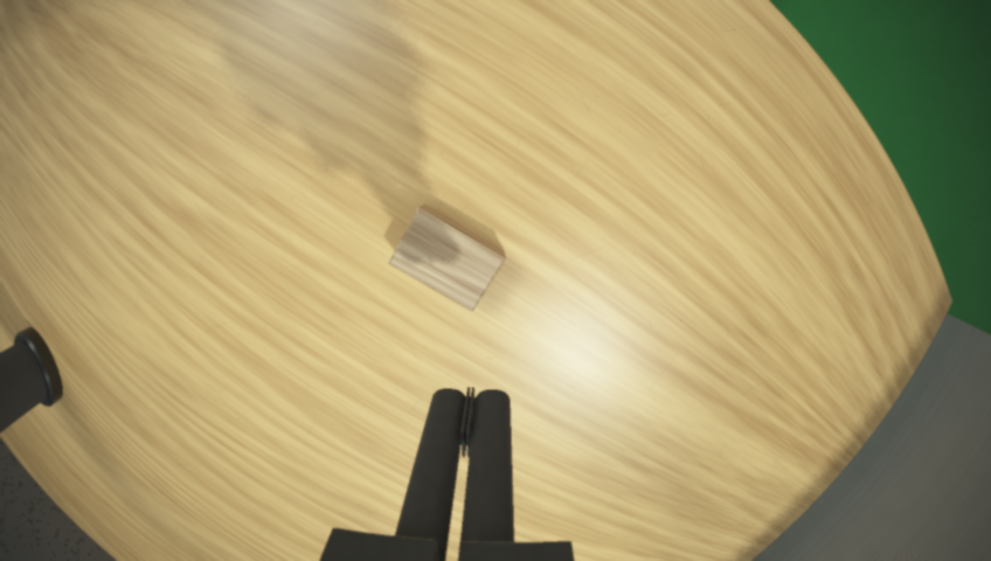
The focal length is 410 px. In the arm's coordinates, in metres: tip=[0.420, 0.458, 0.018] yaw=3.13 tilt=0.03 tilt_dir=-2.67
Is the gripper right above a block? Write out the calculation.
Block: at (448, 257)
Where the gripper would land: (478, 310)
Gap right in the picture ≈ -0.014 m
Gap up in the picture ≈ 0.035 m
Picture right, in the arm's axes = (cos(yaw), sin(yaw)) = (cos(3.13), sin(3.13)) = (-1.000, 0.012)
Picture up, in the arm's axes = (-sin(yaw), cos(yaw)) = (-0.012, -1.000)
Move = gap right * picture right + gap up * picture up = -0.014 * (-1.000, 0.012) + 0.035 * (-0.012, -1.000) = (0.014, -0.035) m
Goal = tip + move = (0.420, 0.458) + (0.014, -0.035) = (0.434, 0.423) m
Length of the move = sqrt(0.014^2 + (-0.035)^2) = 0.038 m
Lined up (within 0.02 m)? 0.038 >= 0.02, so no
